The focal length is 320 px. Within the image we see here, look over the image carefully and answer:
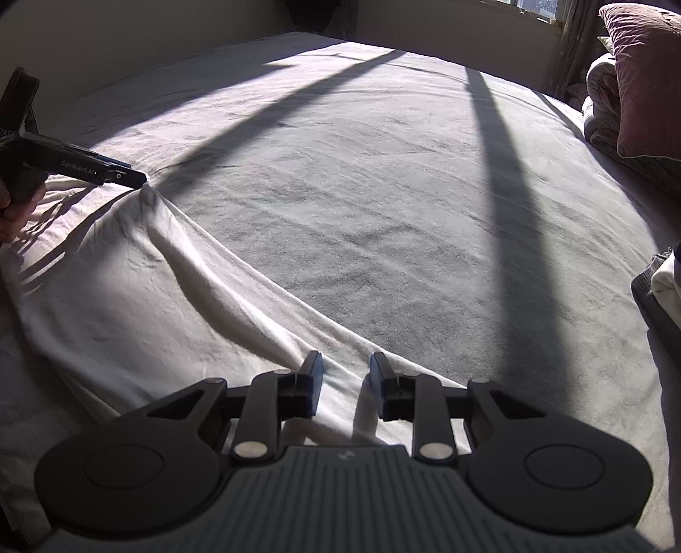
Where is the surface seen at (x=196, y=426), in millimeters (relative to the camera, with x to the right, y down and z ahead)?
(-33, 32, 61)

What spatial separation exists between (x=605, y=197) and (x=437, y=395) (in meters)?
0.499

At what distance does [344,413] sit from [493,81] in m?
1.275

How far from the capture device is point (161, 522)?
0.034 metres

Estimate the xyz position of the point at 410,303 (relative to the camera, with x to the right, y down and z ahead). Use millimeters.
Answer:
(43, 13, 199)

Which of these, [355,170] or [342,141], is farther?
[342,141]

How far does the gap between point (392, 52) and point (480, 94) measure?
685 mm

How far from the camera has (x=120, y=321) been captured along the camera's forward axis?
0.552 ft

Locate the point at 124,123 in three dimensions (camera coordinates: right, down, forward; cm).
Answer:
(-40.5, -29.6, 42.6)

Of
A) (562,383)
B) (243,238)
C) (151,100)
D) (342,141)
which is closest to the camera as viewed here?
(562,383)

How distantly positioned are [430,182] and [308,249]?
16.4 centimetres

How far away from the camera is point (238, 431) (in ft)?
0.207

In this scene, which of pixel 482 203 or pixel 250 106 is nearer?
pixel 482 203

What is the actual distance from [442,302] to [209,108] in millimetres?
496

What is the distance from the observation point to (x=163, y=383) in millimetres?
147

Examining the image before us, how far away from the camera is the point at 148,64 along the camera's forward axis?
1.196 metres

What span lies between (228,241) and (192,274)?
0.144 feet

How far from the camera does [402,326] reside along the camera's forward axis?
0.186 m

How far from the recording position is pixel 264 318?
18.3 cm

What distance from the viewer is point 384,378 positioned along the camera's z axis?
0.334 ft

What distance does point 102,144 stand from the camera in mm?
362

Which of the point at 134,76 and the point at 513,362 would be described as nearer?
the point at 513,362

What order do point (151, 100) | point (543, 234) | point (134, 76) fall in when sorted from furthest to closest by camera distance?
point (134, 76)
point (151, 100)
point (543, 234)
